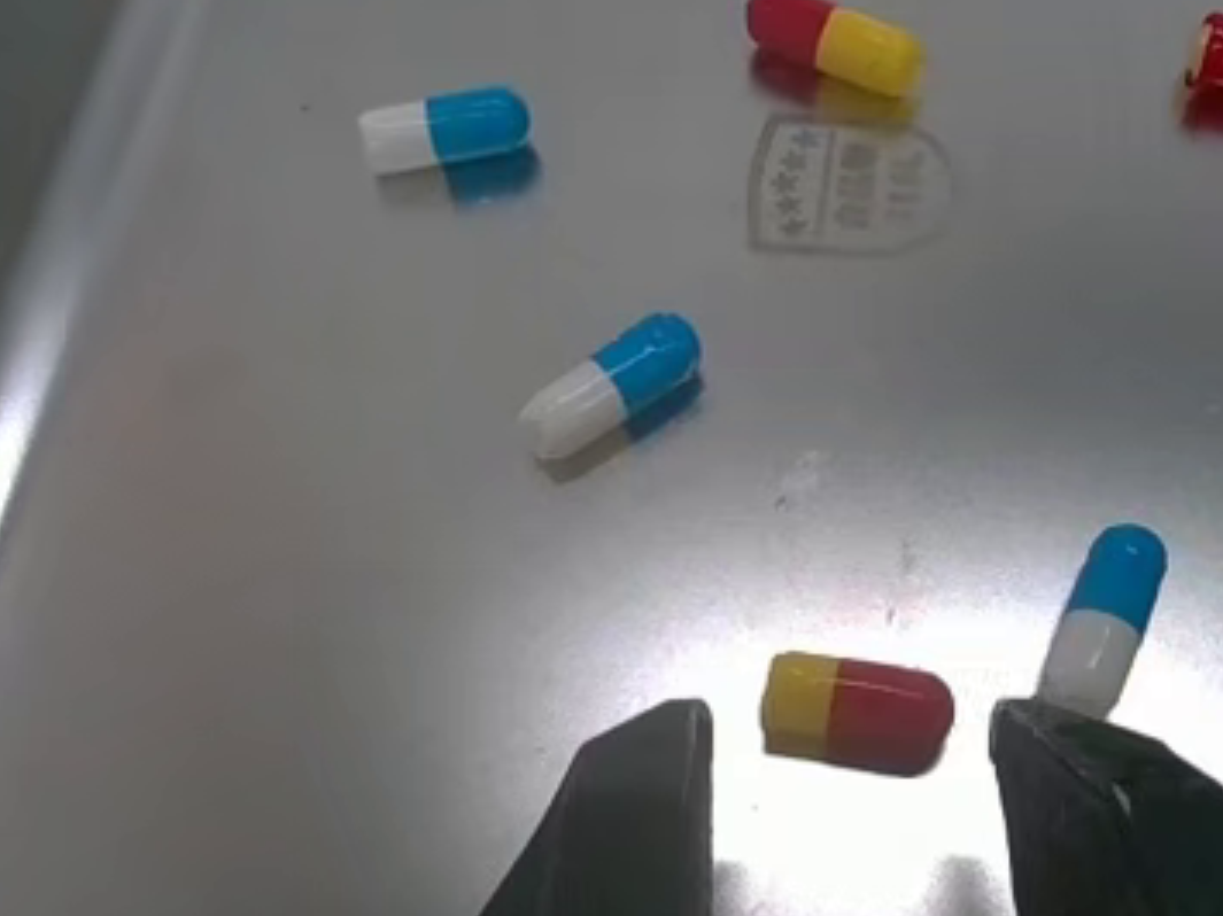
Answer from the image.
Operator: Along whichever side is longest, how long is the red-yellow capsule at (856, 711), in m?
Robot: 0.016 meters end to end.
